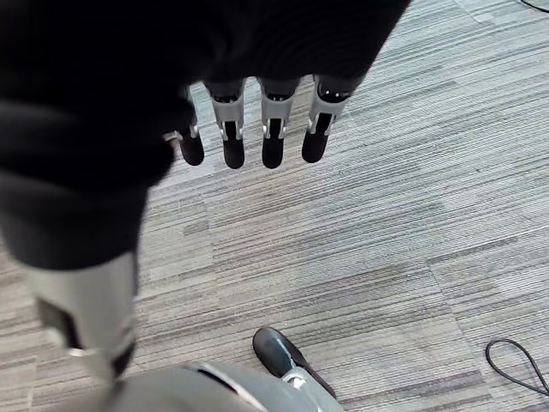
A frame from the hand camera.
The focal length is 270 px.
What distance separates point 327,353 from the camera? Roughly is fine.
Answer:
Depth: 48 cm.
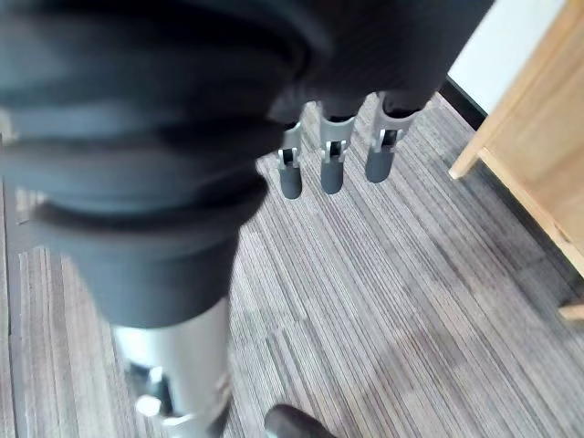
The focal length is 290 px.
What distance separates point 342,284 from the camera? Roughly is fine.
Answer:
Depth: 63 cm.
